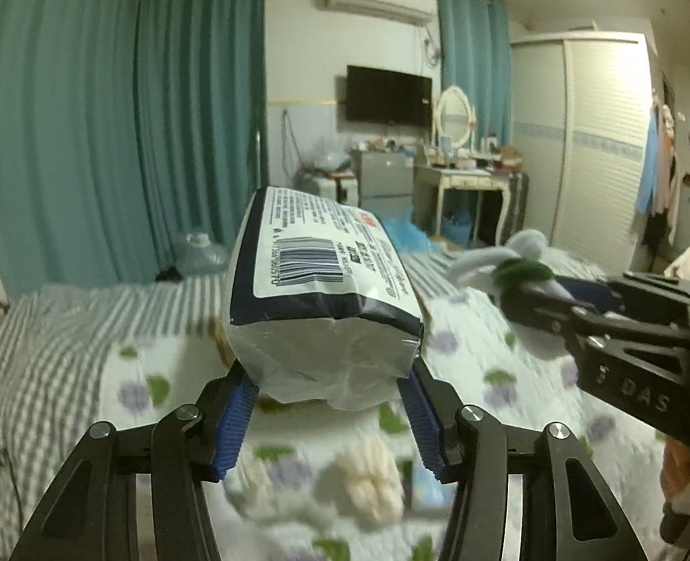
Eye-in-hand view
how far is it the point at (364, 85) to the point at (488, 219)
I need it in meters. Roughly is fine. I get 1.51 meters.
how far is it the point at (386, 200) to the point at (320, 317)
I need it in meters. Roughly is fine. I get 1.97 meters.
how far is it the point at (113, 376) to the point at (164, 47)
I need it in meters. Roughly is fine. I get 2.22 meters.
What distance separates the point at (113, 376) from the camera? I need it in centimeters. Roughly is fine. The point at (113, 376) sits about 30 centimeters away.
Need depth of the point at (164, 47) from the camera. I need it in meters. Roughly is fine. Looks like 1.39 meters.
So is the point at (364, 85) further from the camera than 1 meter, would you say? yes
